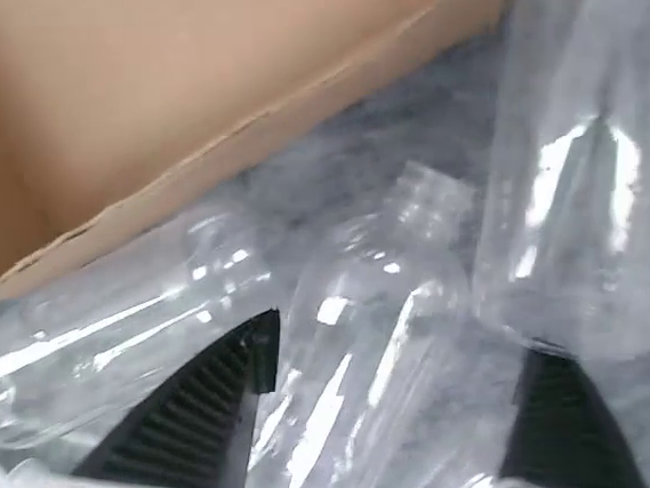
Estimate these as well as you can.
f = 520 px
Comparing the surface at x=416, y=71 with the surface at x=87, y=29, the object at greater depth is the surface at x=87, y=29.
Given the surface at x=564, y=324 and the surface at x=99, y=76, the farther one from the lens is the surface at x=99, y=76.
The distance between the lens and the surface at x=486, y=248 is 147 millimetres.
